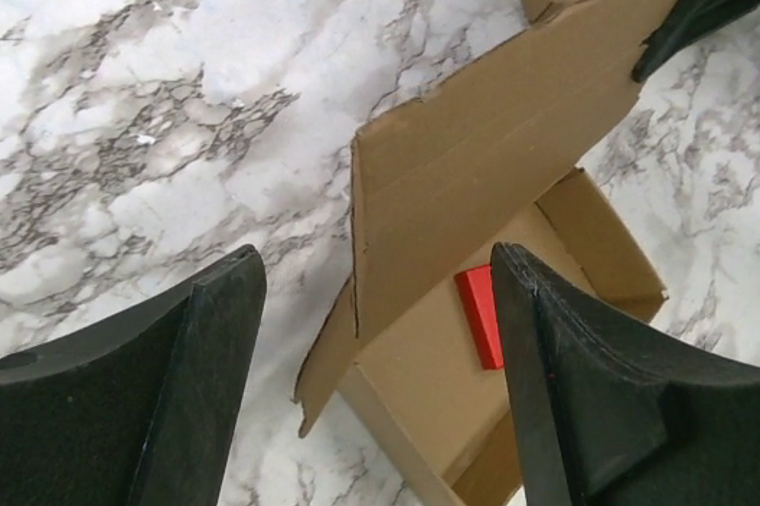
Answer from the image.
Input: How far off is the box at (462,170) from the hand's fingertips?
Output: approximately 0.064 m
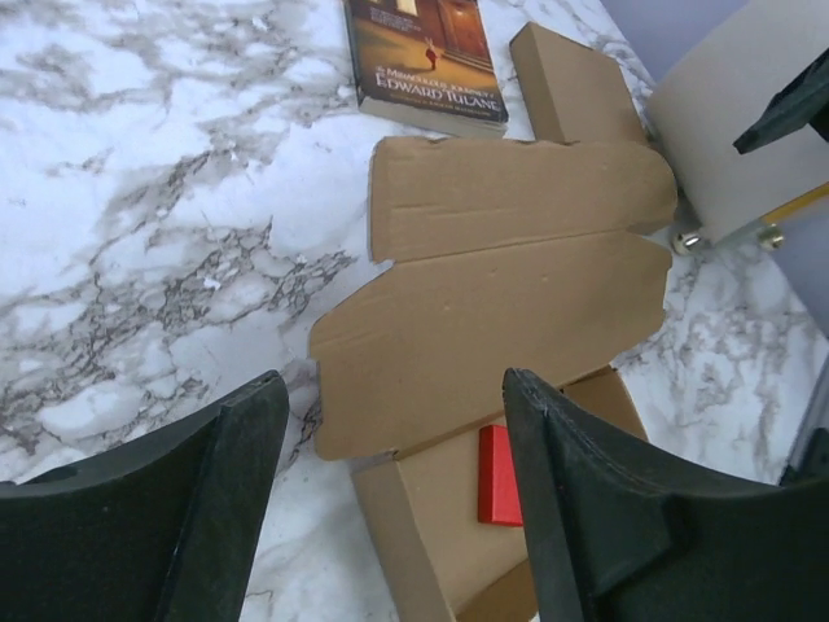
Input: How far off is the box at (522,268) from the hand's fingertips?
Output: approximately 0.134 m
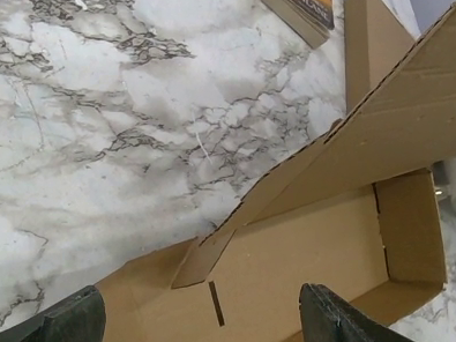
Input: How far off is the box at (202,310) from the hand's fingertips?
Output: approximately 0.135 m
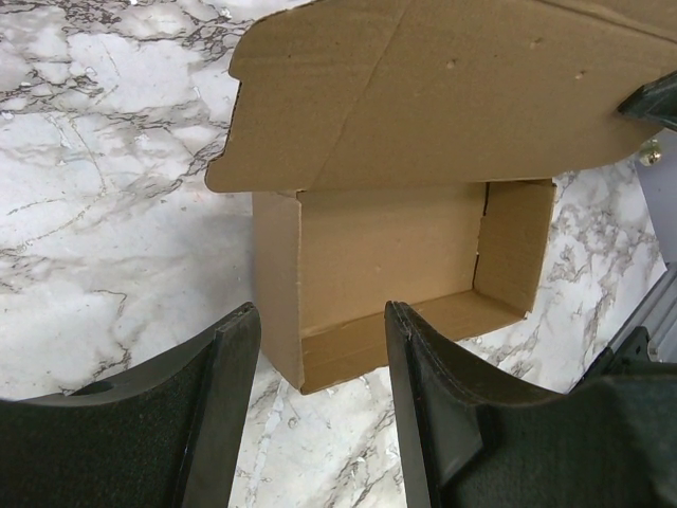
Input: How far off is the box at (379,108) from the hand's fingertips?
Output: approximately 0.072 m
